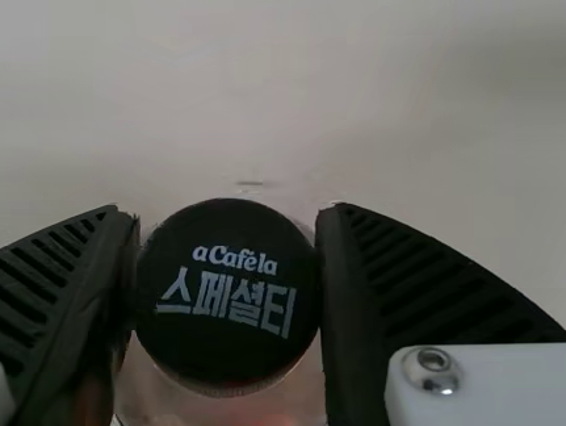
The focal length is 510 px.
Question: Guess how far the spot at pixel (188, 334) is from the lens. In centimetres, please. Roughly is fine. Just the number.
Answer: 10

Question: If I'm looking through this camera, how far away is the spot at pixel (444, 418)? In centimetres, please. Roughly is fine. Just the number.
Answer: 6

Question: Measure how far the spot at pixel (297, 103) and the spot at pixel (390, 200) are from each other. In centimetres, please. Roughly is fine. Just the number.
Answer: 8

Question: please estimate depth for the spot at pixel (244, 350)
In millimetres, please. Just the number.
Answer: 102

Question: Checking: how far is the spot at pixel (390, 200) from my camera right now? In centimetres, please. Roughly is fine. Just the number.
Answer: 29

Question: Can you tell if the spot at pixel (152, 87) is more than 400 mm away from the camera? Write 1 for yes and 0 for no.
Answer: 0

